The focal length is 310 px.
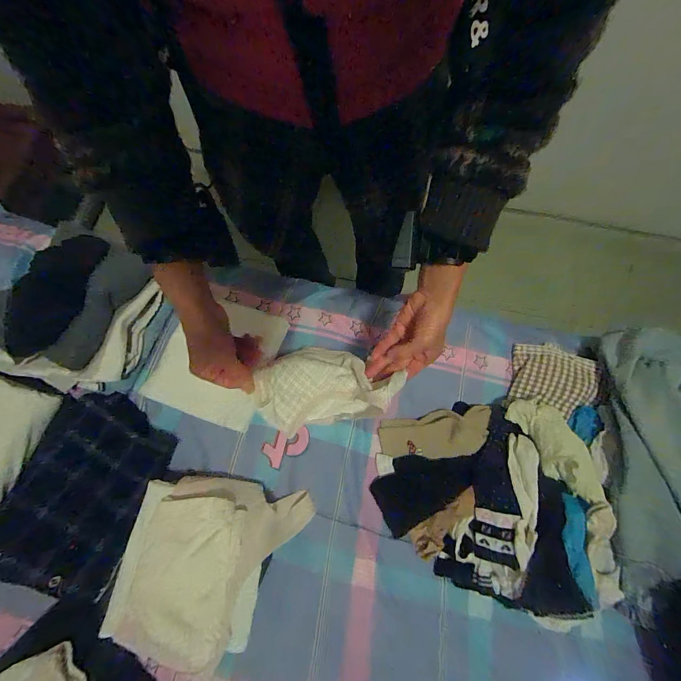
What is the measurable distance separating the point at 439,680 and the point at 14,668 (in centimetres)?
59.2

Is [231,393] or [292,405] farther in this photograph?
[231,393]

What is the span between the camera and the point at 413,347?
0.402 metres

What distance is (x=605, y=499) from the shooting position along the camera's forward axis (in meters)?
0.485

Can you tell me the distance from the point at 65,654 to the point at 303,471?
38.1cm

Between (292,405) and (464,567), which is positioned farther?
(464,567)

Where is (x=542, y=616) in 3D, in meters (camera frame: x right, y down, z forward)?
(0.289, 0.396, 0.450)

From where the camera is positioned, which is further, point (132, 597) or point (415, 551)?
point (415, 551)

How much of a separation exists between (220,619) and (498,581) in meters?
0.413

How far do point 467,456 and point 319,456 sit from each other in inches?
10.27

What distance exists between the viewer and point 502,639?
1.613ft

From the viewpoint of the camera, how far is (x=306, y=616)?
496 millimetres

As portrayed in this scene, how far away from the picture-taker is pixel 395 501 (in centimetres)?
54.7

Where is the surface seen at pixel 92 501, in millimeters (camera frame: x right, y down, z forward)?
(-385, 251, 488)

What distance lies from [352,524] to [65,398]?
0.538 m

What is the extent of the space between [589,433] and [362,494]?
0.414m

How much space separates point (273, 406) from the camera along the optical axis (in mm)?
412

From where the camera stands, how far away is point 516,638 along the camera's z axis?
49.1 centimetres

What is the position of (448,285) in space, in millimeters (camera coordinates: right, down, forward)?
(127, -64, 368)

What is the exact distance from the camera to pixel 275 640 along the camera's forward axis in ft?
1.601

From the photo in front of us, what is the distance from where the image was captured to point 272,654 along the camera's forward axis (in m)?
0.480
